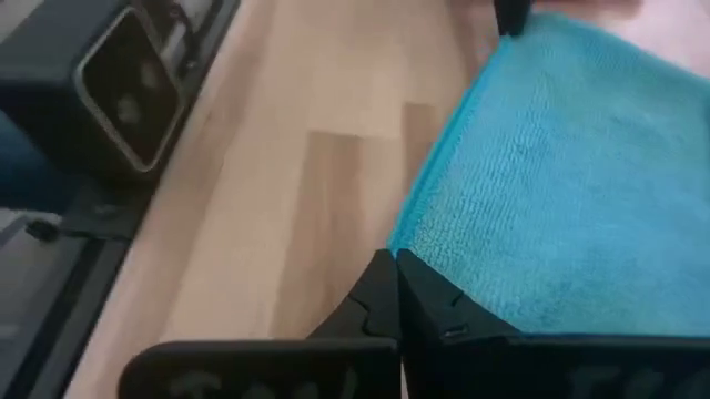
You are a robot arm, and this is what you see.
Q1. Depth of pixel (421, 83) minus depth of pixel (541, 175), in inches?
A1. 1.0 inches.

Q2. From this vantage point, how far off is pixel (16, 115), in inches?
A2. 4.1 inches.

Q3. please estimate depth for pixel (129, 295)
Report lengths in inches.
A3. 4.6 inches.

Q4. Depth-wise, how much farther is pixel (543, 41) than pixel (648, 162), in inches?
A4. 1.5 inches.

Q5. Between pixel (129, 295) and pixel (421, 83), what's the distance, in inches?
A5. 6.2 inches.

